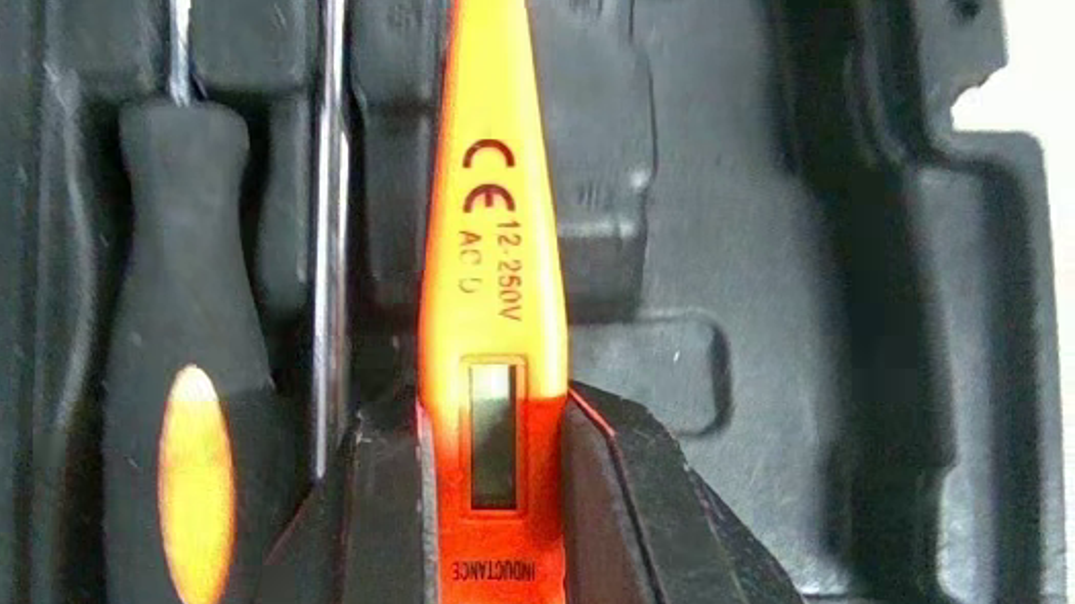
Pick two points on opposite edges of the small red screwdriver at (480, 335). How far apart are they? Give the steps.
True span: about 1.6 cm
Edge pixels: (418, 335), (568, 335)
Span in the image = 568 - 418 = 150 px
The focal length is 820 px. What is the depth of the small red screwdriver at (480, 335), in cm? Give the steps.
Distance = focal length * true span / span in the image = 820 * 1.6 / 150 = 8.7 cm
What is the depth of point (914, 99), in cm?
11.0
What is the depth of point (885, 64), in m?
0.113
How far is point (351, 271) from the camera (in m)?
0.113
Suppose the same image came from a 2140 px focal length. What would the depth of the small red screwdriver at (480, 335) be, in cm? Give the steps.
Distance = focal length * true span / span in the image = 2140 * 1.6 / 150 = 22.8 cm
